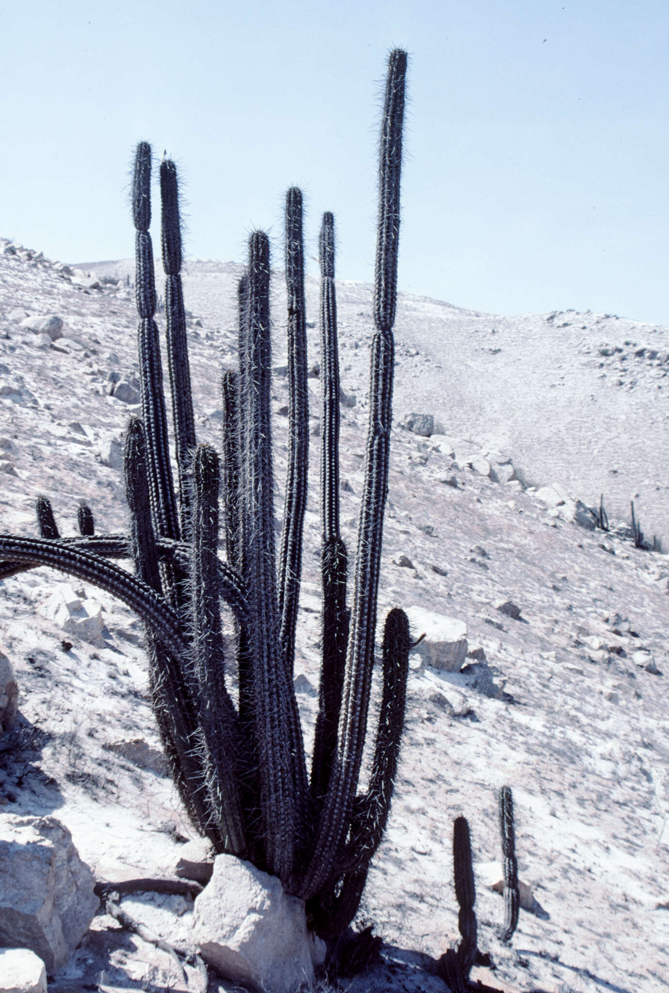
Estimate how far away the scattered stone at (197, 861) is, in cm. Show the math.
Endpoints: (202, 838), (202, 885)
Real span ≈ 27.4 cm
Span in the image = 885 − 838 = 47 px
Focal length ≈ 730 px
Distance from the camera = focal length × real span ÷ span in the image = 730 × 27.4 ÷ 47 = 425.6 cm
